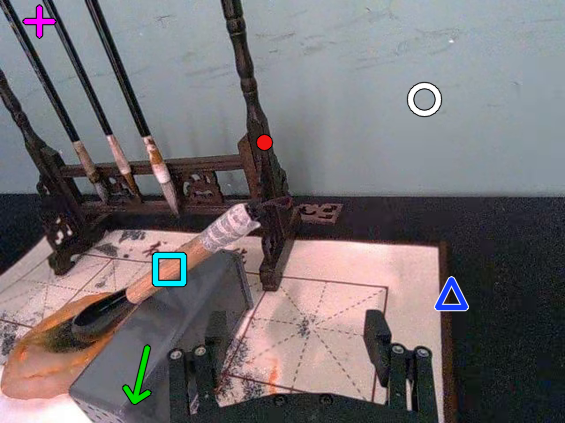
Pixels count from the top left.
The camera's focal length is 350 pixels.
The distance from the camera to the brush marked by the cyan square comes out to 20cm.
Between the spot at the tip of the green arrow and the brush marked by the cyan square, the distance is 7cm.
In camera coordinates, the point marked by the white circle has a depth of 33cm.
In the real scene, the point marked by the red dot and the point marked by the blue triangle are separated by 19cm, point to point.
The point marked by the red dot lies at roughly 28cm from the camera.
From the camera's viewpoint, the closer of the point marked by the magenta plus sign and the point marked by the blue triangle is the point marked by the blue triangle.
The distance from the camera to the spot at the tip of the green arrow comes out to 18cm.
